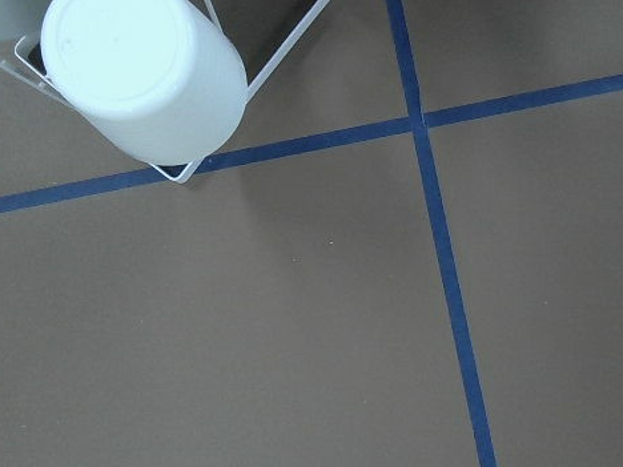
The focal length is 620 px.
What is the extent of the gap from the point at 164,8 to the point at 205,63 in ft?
0.08

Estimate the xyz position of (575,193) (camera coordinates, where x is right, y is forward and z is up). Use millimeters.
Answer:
(163, 375, 25)

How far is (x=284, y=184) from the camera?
1.273 ft

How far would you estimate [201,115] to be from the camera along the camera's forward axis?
0.26m

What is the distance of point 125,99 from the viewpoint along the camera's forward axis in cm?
23.1

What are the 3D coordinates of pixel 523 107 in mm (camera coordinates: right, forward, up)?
(132, 380, 79)

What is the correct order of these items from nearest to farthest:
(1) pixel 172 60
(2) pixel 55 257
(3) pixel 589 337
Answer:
(1) pixel 172 60 < (3) pixel 589 337 < (2) pixel 55 257

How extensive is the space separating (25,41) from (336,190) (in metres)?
0.21

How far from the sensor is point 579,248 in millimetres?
374

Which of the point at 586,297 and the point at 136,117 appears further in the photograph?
the point at 586,297

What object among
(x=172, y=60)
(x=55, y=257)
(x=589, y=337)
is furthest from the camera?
(x=55, y=257)

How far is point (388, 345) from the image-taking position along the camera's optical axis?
1.245ft

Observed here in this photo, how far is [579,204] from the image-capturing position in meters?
0.38

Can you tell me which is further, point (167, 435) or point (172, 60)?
point (167, 435)

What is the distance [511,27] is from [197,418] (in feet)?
1.02

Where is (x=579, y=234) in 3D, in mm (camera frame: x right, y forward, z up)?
(166, 374, -1)

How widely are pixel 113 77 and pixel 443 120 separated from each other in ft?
0.71

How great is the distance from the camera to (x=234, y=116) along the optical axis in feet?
0.96

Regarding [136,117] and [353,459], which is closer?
[136,117]

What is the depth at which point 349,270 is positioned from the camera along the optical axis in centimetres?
38.3

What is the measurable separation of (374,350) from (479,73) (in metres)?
0.18

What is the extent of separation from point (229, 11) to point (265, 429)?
0.858 feet

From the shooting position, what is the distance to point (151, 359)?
389 millimetres
